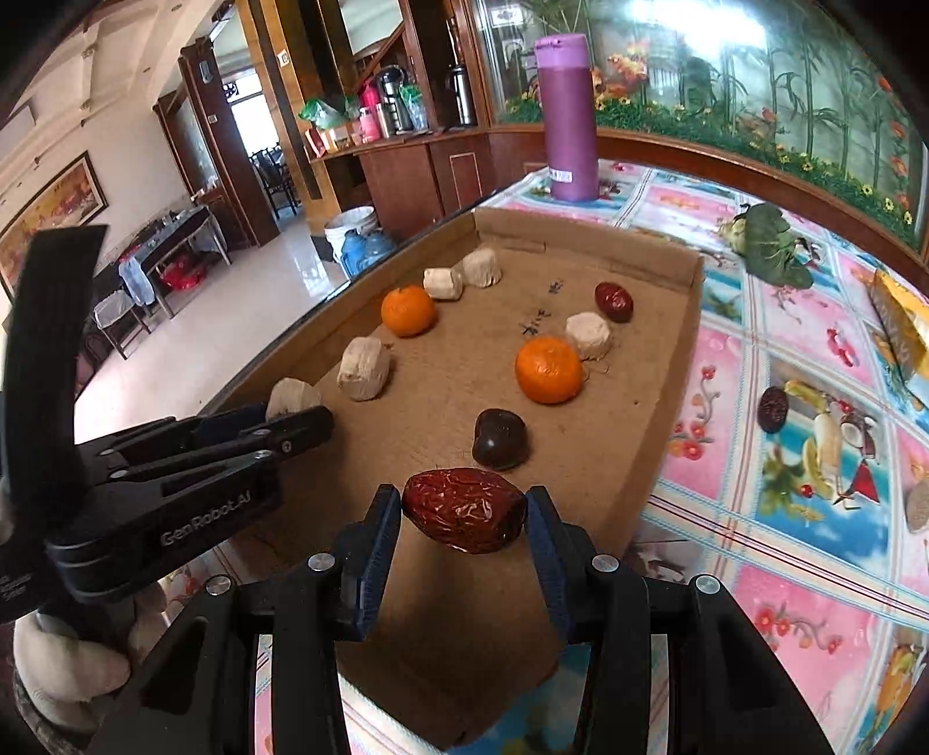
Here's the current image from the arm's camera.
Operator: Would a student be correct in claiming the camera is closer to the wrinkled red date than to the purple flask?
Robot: yes
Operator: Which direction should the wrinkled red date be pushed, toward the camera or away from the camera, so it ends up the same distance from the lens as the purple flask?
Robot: away from the camera
